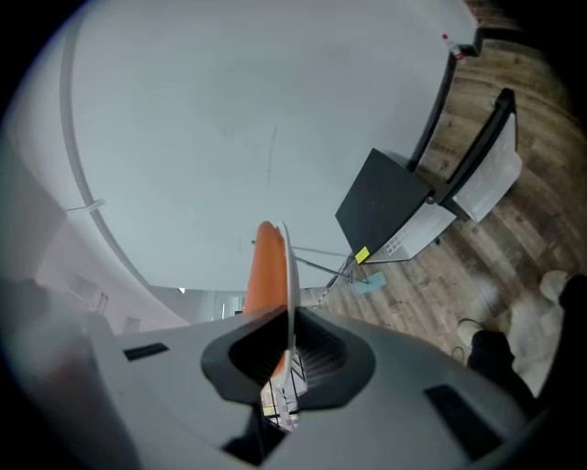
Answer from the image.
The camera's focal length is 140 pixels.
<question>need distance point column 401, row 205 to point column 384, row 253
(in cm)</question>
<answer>Approx. 33.2 centimeters</answer>
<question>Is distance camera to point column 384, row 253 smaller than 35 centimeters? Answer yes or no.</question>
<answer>No</answer>
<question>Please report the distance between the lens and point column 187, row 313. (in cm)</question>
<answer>Approx. 198.7 centimeters</answer>
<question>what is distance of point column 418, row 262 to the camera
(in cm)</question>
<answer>Approx. 64.8 centimeters</answer>
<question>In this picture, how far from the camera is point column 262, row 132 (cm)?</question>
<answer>Approx. 46.1 centimeters</answer>
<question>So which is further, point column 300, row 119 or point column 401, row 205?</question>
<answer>Point column 300, row 119</answer>
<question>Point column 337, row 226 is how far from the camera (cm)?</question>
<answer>Approx. 88.8 centimeters</answer>
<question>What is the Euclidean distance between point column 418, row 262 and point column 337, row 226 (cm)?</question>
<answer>Approx. 56.1 centimeters</answer>
